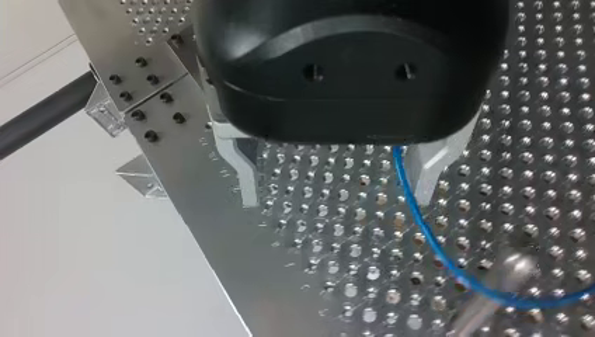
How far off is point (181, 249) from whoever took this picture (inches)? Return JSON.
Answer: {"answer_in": 14.8}
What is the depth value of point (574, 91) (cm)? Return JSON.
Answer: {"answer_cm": 32.6}
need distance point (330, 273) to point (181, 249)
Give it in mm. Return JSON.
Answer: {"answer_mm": 148}
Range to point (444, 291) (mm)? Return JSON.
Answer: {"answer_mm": 278}
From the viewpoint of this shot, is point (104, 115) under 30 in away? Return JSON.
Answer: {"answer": true}
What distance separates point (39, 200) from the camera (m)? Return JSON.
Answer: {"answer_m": 0.432}
